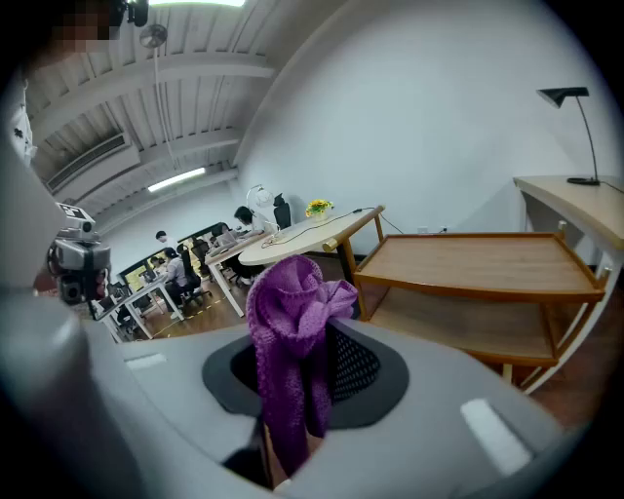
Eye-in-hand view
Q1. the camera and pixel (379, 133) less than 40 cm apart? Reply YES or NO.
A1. NO

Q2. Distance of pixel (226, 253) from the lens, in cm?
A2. 136.1

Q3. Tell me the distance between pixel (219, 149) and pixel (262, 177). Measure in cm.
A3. 145.9

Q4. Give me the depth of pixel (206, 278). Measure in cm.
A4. 352.1

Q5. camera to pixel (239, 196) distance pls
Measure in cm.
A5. 324.9

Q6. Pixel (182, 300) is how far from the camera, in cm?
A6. 260.0

